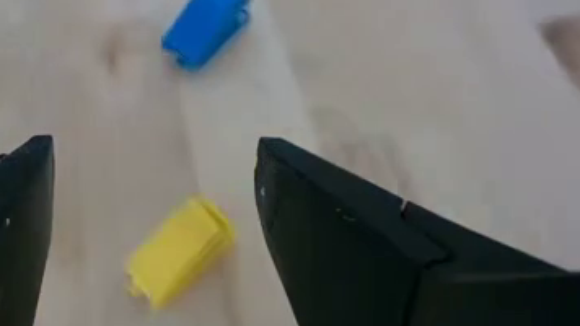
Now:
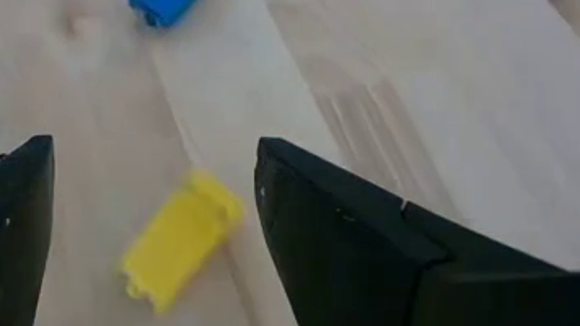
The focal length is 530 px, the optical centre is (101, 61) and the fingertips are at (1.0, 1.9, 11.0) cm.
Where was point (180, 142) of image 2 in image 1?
[191, 167]
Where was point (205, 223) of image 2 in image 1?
[203, 235]
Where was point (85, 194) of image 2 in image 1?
[106, 206]
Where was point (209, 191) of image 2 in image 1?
[211, 209]
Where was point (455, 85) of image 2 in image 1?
[455, 147]
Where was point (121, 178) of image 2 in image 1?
[137, 195]
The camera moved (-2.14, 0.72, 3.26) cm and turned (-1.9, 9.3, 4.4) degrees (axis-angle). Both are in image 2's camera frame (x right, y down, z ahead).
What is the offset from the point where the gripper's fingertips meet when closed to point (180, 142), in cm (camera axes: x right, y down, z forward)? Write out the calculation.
Same point in image 1: (191, 167)
Lens distortion: small
With the camera's turn undone = (191, 167) rotated by (1.9, -9.3, -4.4) degrees = (111, 144)
Disparity in x = 111 - 180 = -69 px
Pixels from centre = 111 - 101 = 10 px
Depth = (focal length * move right - pixels from centre * move ahead) / disparity = (530 * (-2.14) - 10 * 3.26) / (-69) = (-1134.2 - 32.6) / (-69) = -1166.8 / (-69) = 16.9 cm
Right of the camera = (x - centre x) * depth / focal length = (180 - 101) * 16.9 / 530 = 2.5 cm
Down from the camera = (y - centre y) * depth / focal length = (142 - 61) * 16.9 / 530 = 2.6 cm
From the fingertips = (right, down, depth) - fingertips = (2.5, 2.6, 16.9) - (1.0, 1.9, 11.0) = (1.5, 0.7, 5.9) cm
Between the fingers? no
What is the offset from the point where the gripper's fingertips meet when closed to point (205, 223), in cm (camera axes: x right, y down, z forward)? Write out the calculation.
Same point in image 1: (203, 235)
Lens distortion: small
With the camera's turn undone = (203, 235) rotated by (1.9, -9.3, -4.4) degrees = (127, 208)
Disparity in x = 127 - 205 = -78 px
Pixels from centre = 127 - 101 = 26 px
Depth = (focal length * move right - pixels from centre * move ahead) / disparity = (530 * (-2.14) - 26 * 3.26) / (-78) = (-1134.2 - 84.76) / (-78) = -1218.96 / (-78) = 15.6 cm
Right of the camera = (x - centre x) * depth / focal length = (205 - 101) * 15.6 / 530 = 3.1 cm
Down from the camera = (y - centre y) * depth / focal length = (223 - 61) * 15.6 / 530 = 4.8 cm
From the fingertips = (right, down, depth) - fingertips = (3.1, 4.8, 15.6) - (1.0, 1.9, 11.0) = (2.1, 2.9, 4.6) cm
Between the fingers? no
